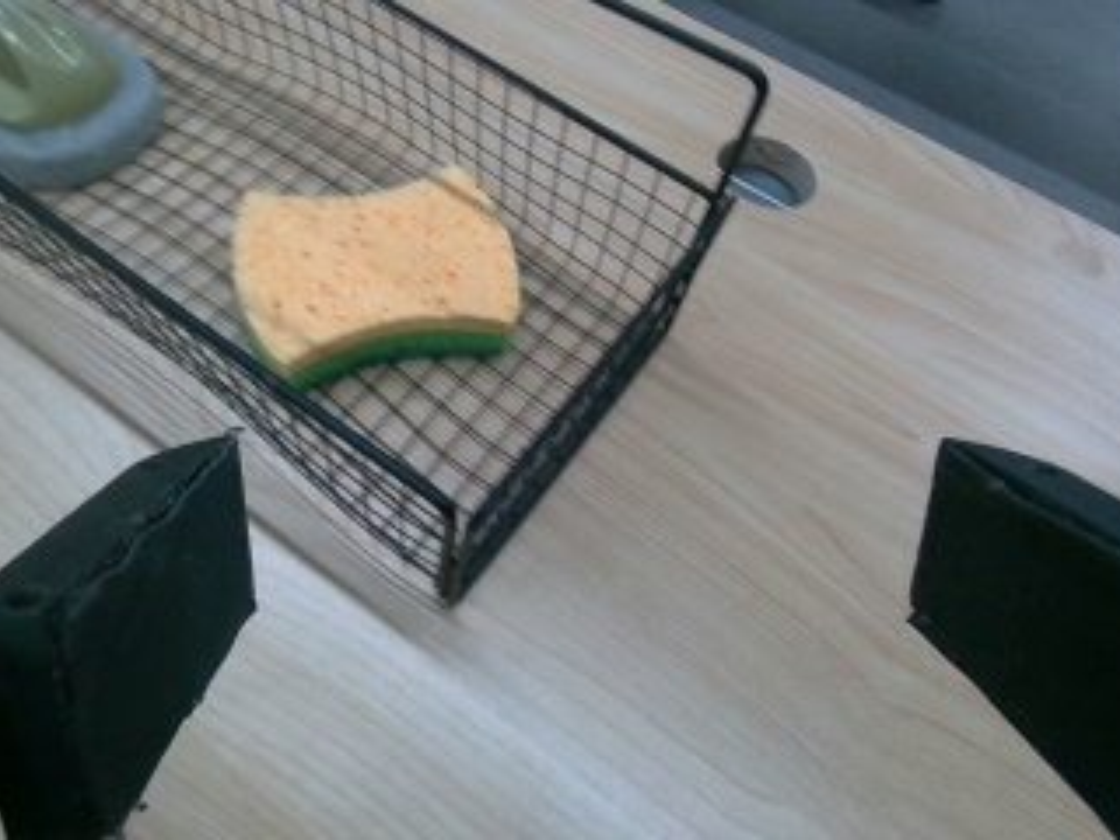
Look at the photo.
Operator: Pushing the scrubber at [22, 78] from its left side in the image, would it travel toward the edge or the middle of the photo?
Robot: the middle
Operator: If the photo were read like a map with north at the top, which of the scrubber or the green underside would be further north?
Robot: the scrubber
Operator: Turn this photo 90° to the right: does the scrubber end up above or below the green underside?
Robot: above
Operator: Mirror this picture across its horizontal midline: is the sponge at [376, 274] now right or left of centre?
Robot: left
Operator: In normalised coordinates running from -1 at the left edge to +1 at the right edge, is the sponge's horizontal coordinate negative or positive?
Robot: negative
